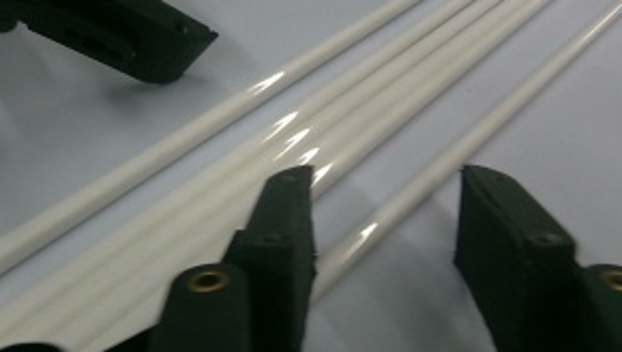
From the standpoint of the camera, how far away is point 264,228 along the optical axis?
0.245 ft

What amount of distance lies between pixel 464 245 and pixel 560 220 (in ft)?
0.109

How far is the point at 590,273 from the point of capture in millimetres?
62

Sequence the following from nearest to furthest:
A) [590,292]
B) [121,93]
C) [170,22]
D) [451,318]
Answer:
[590,292] < [451,318] < [170,22] < [121,93]

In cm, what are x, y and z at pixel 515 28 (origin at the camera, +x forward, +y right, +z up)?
(13.7, 6.3, 4.5)

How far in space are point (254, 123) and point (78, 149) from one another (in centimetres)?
5.0

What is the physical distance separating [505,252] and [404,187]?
4.8cm

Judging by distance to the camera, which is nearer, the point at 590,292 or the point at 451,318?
the point at 590,292

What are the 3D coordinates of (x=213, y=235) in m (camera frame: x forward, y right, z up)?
(0.116, -0.023, -0.014)

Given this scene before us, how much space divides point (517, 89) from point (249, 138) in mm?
76

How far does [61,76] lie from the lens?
151mm

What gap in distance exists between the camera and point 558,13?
13.9cm

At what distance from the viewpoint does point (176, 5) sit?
0.526 ft

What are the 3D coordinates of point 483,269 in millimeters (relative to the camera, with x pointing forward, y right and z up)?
(78, 30, -16)

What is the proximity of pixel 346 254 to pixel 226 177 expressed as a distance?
3.7cm

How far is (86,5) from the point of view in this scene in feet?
0.374

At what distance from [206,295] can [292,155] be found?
63mm

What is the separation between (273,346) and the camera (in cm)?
7.3

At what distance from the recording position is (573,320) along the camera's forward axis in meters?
0.063

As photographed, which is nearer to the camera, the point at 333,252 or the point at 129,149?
the point at 333,252

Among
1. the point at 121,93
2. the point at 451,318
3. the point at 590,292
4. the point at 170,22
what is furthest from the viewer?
the point at 121,93

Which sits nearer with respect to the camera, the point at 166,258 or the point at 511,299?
the point at 511,299

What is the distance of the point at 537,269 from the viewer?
6.4cm
